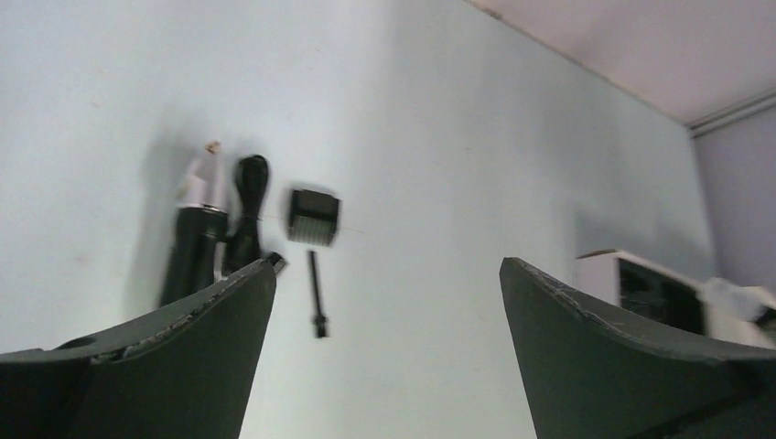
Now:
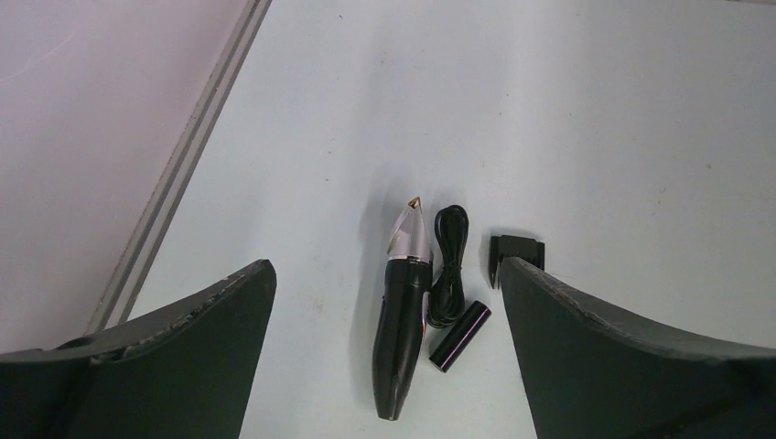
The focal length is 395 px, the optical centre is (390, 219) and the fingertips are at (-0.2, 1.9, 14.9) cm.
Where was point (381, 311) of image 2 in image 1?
[167, 263]
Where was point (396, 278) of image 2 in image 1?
[187, 227]
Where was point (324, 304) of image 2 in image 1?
[88, 255]
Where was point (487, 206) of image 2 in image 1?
[288, 158]
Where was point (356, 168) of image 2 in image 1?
[138, 98]
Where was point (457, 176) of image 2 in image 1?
[259, 124]
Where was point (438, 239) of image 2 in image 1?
[238, 188]
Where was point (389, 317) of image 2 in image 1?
[177, 270]
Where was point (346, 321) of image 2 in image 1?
[119, 275]
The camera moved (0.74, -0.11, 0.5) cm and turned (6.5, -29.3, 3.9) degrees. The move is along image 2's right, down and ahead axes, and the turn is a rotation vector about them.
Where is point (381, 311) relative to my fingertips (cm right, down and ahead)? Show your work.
Same point in image 1: (167, 263)
Lens distortion: small, but the shift is too small to rely on once the turn is undone
Depth by eye ~ 32.4 cm
Right of the camera = (x - centre x) * depth / focal length = (381 - 390) * 32.4 / 395 = -0.7 cm
Down from the camera = (y - centre y) * depth / focal length = (311 - 219) * 32.4 / 395 = 7.5 cm
Offset = (right, down, depth) - fingertips = (-0.7, 7.5, 32.4) - (-0.2, 1.9, 14.9) = (-0.5, 5.6, 17.5) cm
Between the fingers? no
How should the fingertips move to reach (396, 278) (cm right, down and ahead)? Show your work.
Same point in image 1: (187, 227)
Lens distortion: small, but the shift is too small to rely on once the turn is undone
Depth by eye ~ 32.4 cm
Right of the camera = (x - centre x) * depth / focal length = (396 - 390) * 32.4 / 395 = 0.5 cm
Down from the camera = (y - centre y) * depth / focal length = (278 - 219) * 32.4 / 395 = 4.8 cm
Offset = (right, down, depth) - fingertips = (0.5, 4.8, 32.4) - (-0.2, 1.9, 14.9) = (0.7, 2.9, 17.5) cm
Between the fingers? no
